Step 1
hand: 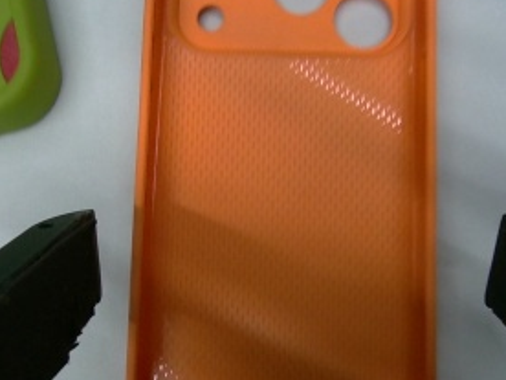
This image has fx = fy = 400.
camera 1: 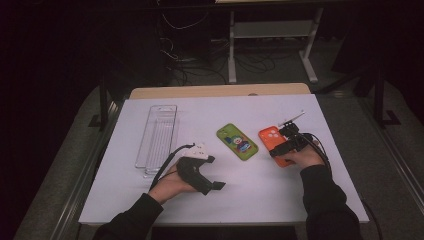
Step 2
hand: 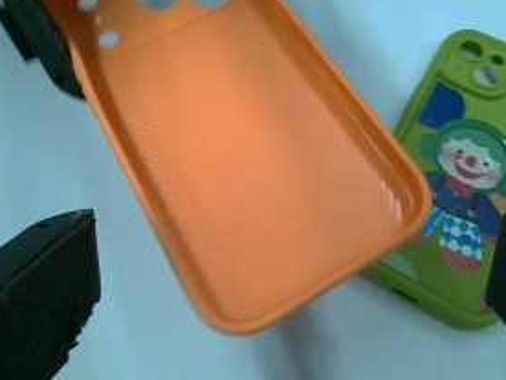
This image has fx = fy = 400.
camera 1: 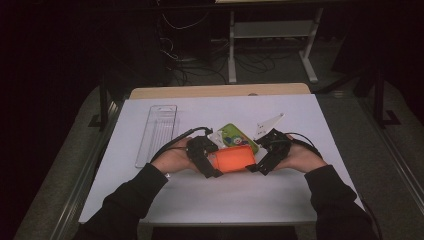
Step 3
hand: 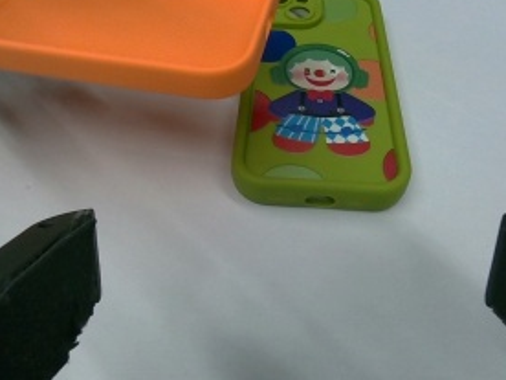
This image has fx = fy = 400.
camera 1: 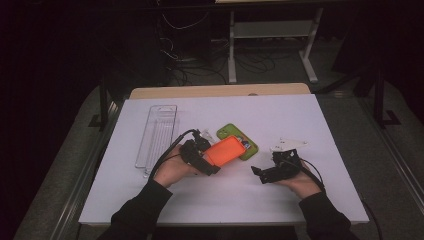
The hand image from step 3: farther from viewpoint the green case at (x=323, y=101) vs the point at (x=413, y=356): green case at (x=323, y=101)
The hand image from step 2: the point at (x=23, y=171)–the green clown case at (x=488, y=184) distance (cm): 22.5
